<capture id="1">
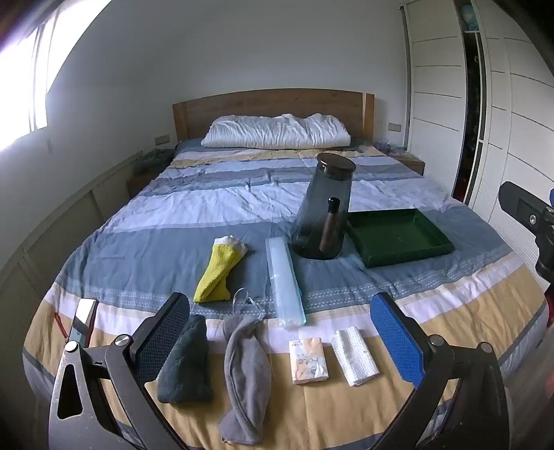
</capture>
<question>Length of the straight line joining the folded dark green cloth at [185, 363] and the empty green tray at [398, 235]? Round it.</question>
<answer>The distance is about 0.54 meters.</answer>
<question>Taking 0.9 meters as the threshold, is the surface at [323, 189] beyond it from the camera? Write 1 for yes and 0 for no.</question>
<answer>0</answer>
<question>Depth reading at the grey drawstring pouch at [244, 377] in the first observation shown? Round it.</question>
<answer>The depth is 0.23 meters.</answer>
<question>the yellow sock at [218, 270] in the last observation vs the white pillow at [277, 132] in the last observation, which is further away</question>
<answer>The white pillow sits farther back.</answer>
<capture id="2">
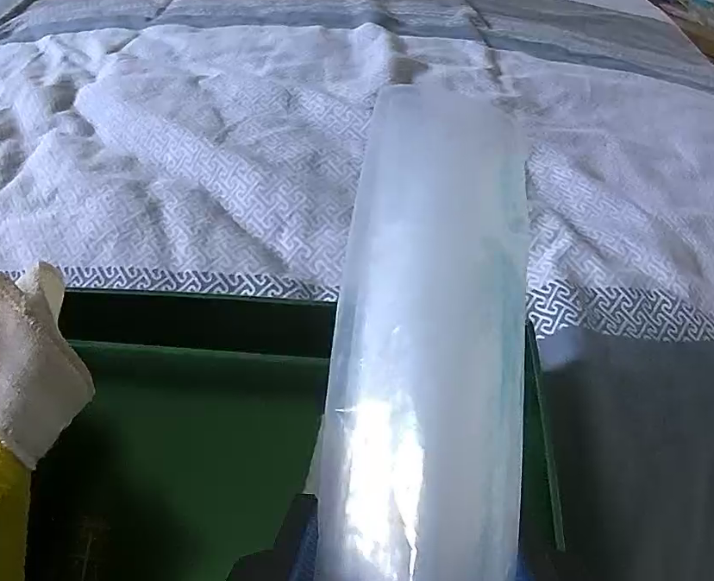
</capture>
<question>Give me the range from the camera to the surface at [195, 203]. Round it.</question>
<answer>Depth: 0.24 meters.</answer>
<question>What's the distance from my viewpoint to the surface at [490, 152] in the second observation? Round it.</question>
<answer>Looks like 0.14 meters.</answer>
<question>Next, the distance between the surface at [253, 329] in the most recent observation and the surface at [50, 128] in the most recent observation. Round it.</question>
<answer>My estimate is 0.23 meters.</answer>
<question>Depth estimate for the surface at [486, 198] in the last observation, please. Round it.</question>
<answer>The camera is 0.13 meters from the surface at [486, 198] in the last observation.</answer>
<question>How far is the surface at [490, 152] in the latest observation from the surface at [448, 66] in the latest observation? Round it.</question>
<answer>Straight line: 0.25 meters.</answer>
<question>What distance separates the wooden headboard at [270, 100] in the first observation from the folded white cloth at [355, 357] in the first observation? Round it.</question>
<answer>Best guess: 1.68 meters.</answer>
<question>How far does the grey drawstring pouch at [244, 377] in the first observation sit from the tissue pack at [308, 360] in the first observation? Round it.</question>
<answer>0.09 meters or so.</answer>
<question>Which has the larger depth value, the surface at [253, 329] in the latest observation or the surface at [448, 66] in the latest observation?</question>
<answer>the surface at [448, 66] in the latest observation</answer>
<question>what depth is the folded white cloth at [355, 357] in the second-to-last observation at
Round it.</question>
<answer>It's 0.25 meters away.</answer>
